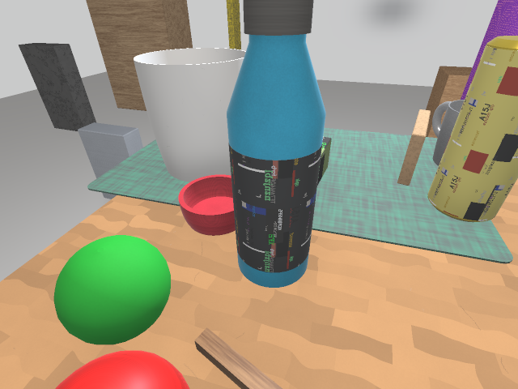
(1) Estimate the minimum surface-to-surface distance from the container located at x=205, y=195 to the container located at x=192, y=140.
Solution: 2.5 centimeters.
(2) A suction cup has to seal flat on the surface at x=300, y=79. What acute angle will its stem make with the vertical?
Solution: 68°.
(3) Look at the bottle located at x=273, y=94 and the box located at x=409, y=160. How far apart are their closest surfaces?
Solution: 14.0 centimeters.
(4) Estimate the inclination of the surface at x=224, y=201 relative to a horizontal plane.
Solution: 0°.
